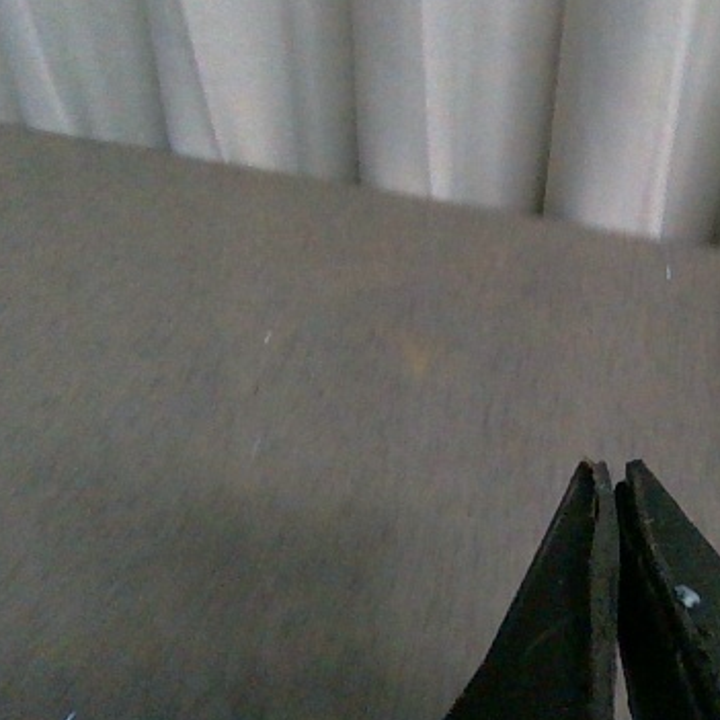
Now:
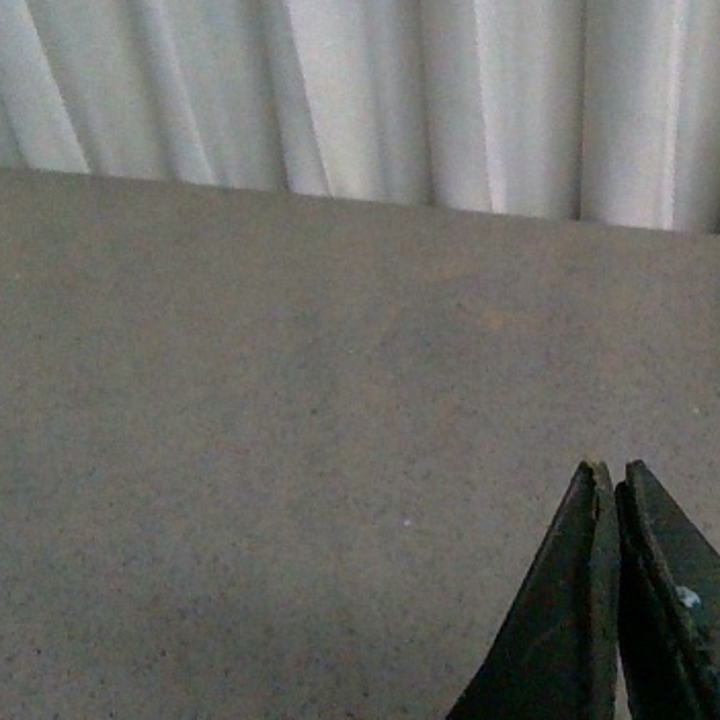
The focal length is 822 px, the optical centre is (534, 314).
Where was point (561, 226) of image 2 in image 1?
[518, 225]
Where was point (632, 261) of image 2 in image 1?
[608, 279]
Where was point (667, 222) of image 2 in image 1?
[655, 225]
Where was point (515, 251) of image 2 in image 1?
[458, 255]
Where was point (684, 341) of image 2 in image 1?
[674, 407]
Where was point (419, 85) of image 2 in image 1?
[343, 26]
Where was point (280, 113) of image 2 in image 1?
[155, 50]
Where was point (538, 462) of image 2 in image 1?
[459, 606]
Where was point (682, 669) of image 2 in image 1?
on the gripper
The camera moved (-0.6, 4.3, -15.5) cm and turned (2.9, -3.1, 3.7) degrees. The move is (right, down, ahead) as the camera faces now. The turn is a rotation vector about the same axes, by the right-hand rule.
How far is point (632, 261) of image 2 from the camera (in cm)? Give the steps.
In image 1: (608, 279)
Lens distortion: small
Corrected for the turn = (608, 279) rotated by (-2.9, 3.1, -3.7) degrees = (652, 314)
Parallax in y = 314 - 261 = 53 px
Pixels from centre = 314 - 314 = 0 px
Depth = (focal length · move down - pixels from centre · move ahead) / parallax = (822 · 4.3 - 0 · (-15.5)) / 53 = (3534.6 - 0) / 53 = 3534.6 / 53 = 66.7 cm
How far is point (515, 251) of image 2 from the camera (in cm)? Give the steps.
In image 1: (458, 255)
Lens distortion: small
Corrected for the turn = (458, 255) rotated by (-2.9, 3.1, -3.7) degrees = (500, 300)
Parallax in y = 300 - 251 = 49 px
Pixels from centre = 300 - 314 = -14 px
Depth = (focal length · move down - pixels from centre · move ahead) / parallax = (822 · 4.3 - (-14) · (-15.5)) / 49 = (3534.6 - 217) / 49 = 3317.6 / 49 = 67.7 cm
